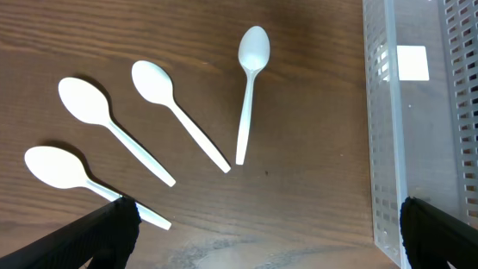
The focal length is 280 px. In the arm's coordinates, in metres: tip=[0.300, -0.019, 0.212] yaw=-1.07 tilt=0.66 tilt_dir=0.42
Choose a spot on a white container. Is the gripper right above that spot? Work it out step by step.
White container: pixel (452, 121)
Spot straight below the gripper: (252, 184)
Error right in the picture ≈ 0.238 m
Error up in the picture ≈ 0.075 m
Picture right, in the arm's axes = (cos(yaw), sin(yaw)) = (cos(-1.07), sin(-1.07)) = (0.480, -0.877)
Picture up, in the arm's axes = (-sin(yaw), cos(yaw)) = (0.877, 0.480)
Move = error right · picture right + error up · picture up = 0.238 · (0.480, -0.877) + 0.075 · (0.877, 0.480) = (0.180, -0.173) m
New position = tip + move = (0.300, -0.019) + (0.180, -0.173) = (0.480, -0.192) m
Length of the move = √(0.180² + (-0.173)²) = 0.250 m
Lined up (within 0.02 m)? 0.250 ≥ 0.02, so no
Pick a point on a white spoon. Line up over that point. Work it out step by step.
White spoon: pixel (150, 78)
Spot straight below the gripper: (252, 184)
Error right in the picture ≈ -0.122 m
Error up in the picture ≈ 0.119 m
Picture right, in the arm's axes = (cos(yaw), sin(yaw)) = (cos(-1.07), sin(-1.07)) = (0.480, -0.877)
Picture up, in the arm's axes = (-sin(yaw), cos(yaw)) = (0.877, 0.480)
Move = error right · picture right + error up · picture up = -0.122 · (0.480, -0.877) + 0.119 · (0.877, 0.480) = (0.046, 0.164) m
New position = tip + move = (0.300, -0.019) + (0.046, 0.164) = (0.346, 0.145) m
Length of the move = √(0.046² + 0.164²) = 0.170 m
Lined up before the move (within 0.02 m)? 0.170 ≥ 0.02, so no
